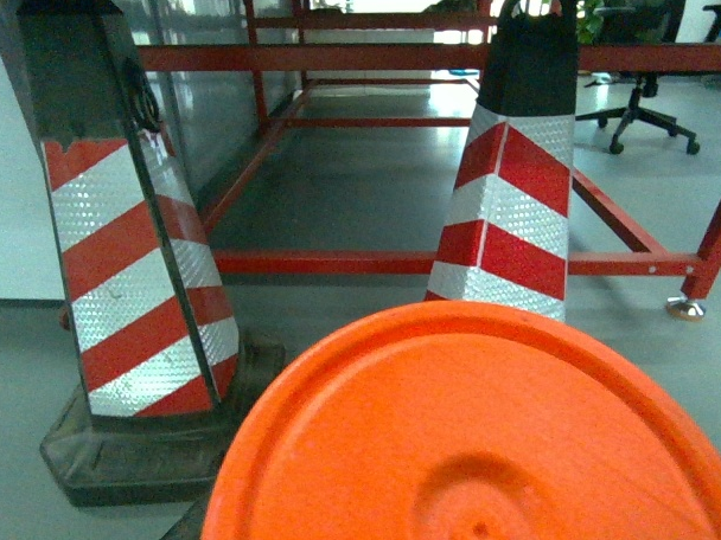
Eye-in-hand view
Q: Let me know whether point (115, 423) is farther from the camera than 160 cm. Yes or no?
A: No.
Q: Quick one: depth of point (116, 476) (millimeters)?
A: About 684 mm from the camera.
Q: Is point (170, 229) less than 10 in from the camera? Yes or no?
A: No.
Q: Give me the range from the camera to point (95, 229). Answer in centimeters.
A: Approximately 60.4 cm.
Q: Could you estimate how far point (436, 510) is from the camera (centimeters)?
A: 7.3 cm from the camera.
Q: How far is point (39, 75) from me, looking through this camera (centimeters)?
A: I'd say 53.4 cm.
